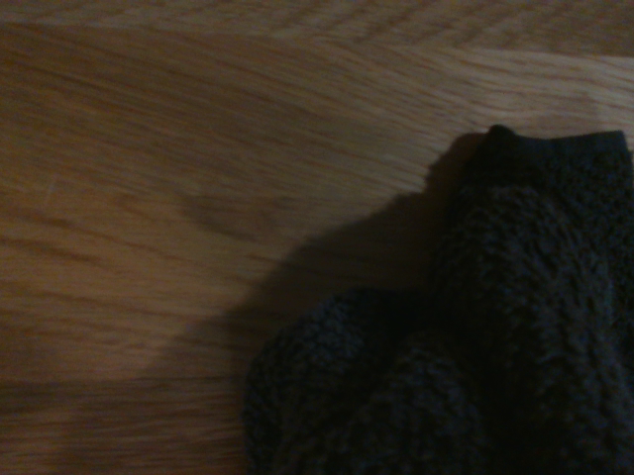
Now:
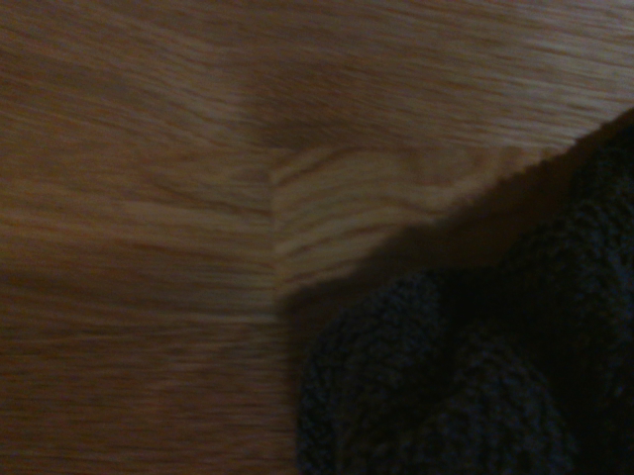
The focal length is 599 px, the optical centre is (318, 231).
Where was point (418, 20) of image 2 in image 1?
out of view
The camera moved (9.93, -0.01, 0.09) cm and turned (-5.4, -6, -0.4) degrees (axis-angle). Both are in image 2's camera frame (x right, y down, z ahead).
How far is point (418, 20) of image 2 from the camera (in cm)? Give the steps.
Same point in image 1: out of view, so can't triangulate
Depth by eye ≈ 18.2 cm
